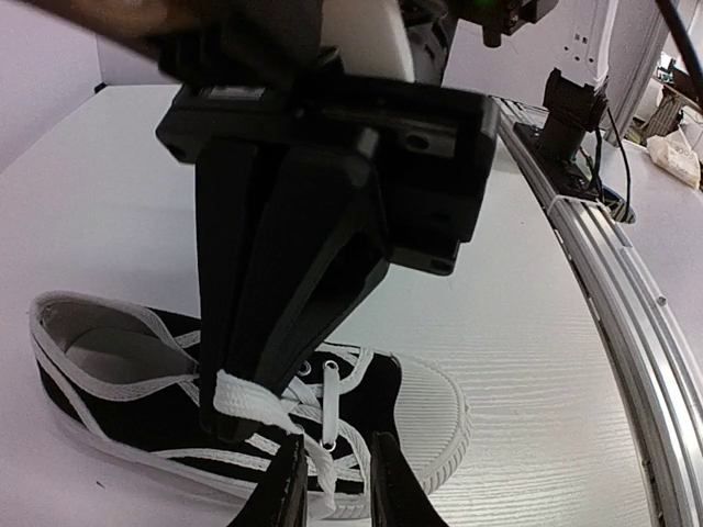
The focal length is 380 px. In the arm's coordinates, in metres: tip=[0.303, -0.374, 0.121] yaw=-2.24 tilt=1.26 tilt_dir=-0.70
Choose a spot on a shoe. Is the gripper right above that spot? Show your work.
Shoe: at (118, 361)
Spot straight below the gripper: (322, 498)
Gap right in the image: about -0.121 m
Gap up in the image: about 0.061 m
Image right, in the arm's axes = (cos(yaw), sin(yaw)) = (cos(-2.24), sin(-2.24)) = (-0.620, -0.784)
Image up, in the arm's axes = (-sin(yaw), cos(yaw)) = (0.784, -0.620)
Move = gap right * image right + gap up * image up = -0.121 * (-0.620, -0.784) + 0.061 * (0.784, -0.620) = (0.123, 0.057) m
New position = tip + move = (0.303, -0.374) + (0.123, 0.057) = (0.426, -0.317) m
Length of the move = sqrt(0.123^2 + 0.057^2) = 0.136 m
Lined up (within 0.02 m)? 0.136 >= 0.02, so no
